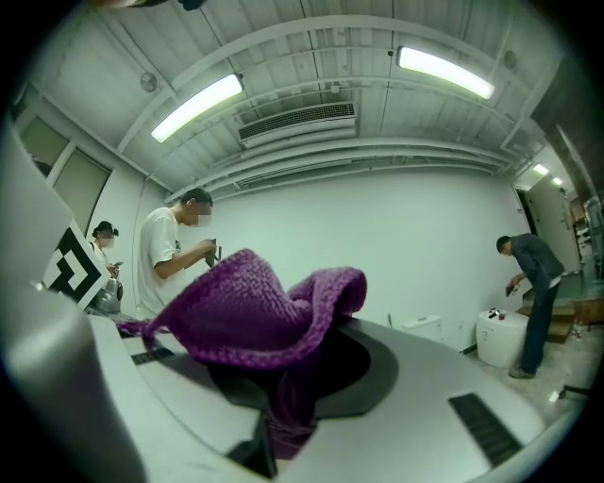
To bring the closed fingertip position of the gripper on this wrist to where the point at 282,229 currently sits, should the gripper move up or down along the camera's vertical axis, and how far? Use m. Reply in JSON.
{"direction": "up", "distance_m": 0.199}

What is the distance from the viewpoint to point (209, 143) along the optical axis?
5.137 feet

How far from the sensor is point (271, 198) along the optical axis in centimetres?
204.5

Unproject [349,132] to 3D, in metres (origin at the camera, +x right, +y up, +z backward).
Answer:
(0.515, 1.231, -1.354)

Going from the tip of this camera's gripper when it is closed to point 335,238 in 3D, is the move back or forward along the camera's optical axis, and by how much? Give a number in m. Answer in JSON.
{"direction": "forward", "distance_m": 1.571}

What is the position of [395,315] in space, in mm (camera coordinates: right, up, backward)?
(985, -805, -1280)

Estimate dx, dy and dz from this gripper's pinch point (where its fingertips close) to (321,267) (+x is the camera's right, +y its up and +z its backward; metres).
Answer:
(0.203, -0.253, -1.509)

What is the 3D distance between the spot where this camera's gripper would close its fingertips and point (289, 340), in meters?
0.038

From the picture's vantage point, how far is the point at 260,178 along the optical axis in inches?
79.82

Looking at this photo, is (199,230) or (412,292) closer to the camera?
(412,292)

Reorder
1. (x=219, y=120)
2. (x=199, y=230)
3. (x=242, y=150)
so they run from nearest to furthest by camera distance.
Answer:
(x=219, y=120) → (x=242, y=150) → (x=199, y=230)

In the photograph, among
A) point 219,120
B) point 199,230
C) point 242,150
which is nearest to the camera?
point 219,120

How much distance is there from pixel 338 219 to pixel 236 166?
147.3cm

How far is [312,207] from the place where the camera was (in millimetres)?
1860

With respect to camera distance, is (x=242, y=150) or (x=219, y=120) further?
(x=242, y=150)

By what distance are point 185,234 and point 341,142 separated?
9.759 feet

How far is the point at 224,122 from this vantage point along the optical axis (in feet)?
4.353

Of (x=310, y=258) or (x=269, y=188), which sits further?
(x=269, y=188)

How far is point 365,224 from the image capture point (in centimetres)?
164.6

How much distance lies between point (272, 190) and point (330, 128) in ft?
3.867

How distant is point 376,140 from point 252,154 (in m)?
1.495

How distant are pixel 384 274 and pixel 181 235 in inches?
134.50

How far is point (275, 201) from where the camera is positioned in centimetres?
201.5

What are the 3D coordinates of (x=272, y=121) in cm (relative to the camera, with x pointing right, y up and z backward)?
(-34.9, 130.8, -127.3)

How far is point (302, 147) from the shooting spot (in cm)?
148.1

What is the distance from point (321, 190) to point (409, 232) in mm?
1259

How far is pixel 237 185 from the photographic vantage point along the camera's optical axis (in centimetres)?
200.6
